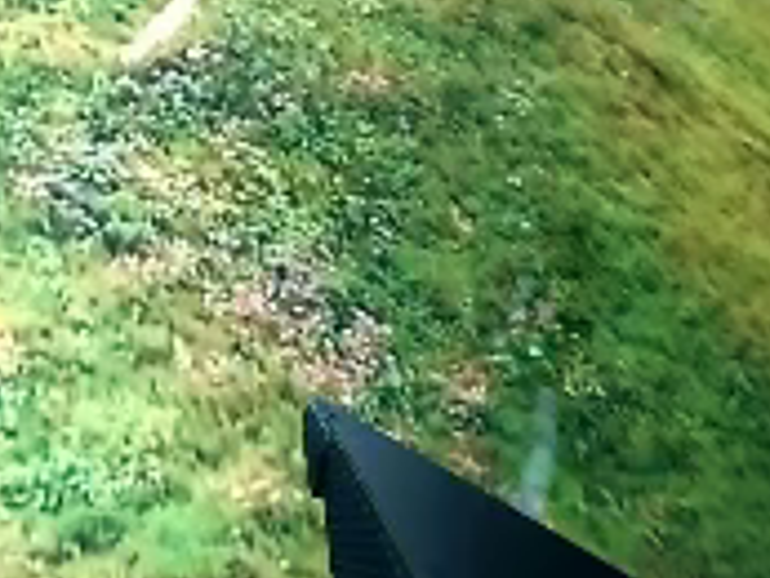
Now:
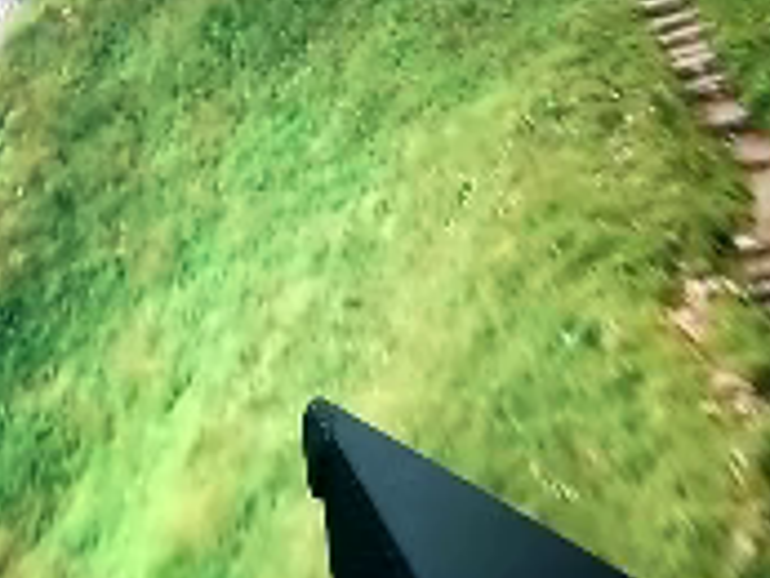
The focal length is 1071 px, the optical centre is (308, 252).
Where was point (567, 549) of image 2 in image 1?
on the gripper
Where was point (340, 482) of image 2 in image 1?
on the gripper
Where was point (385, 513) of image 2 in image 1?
on the gripper
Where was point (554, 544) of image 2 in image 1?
on the gripper
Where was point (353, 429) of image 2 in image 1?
on the gripper
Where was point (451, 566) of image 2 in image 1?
on the gripper
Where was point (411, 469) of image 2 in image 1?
on the gripper
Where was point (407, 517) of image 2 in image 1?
on the gripper
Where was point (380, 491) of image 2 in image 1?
on the gripper
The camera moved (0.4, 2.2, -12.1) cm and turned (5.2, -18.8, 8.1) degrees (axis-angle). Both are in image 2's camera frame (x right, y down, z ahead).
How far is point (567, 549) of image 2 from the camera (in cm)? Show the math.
Same point in image 1: it moves with the camera, so can't triangulate
Depth by eye ≈ 11.3 cm
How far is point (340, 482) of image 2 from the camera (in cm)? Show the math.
Same point in image 1: it moves with the camera, so can't triangulate
Depth by eye ≈ 14.4 cm
